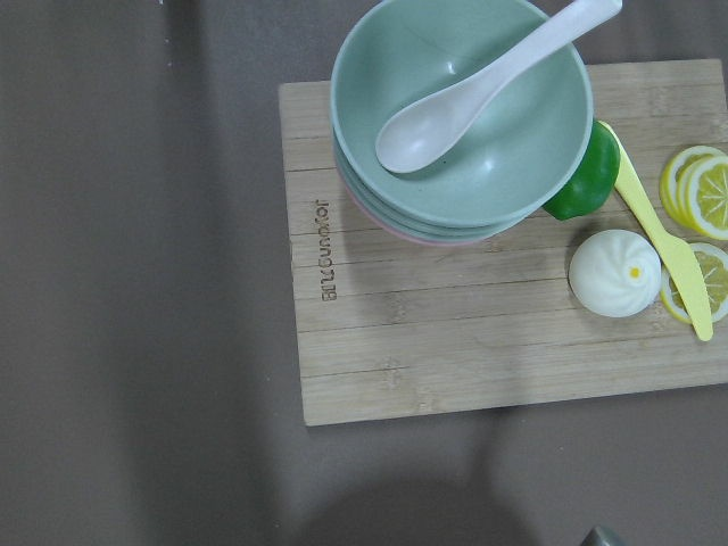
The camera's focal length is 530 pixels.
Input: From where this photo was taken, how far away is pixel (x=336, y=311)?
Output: About 362 millimetres.
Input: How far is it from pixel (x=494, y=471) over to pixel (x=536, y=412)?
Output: About 51 millimetres.
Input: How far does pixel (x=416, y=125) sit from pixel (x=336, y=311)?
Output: About 135 millimetres.
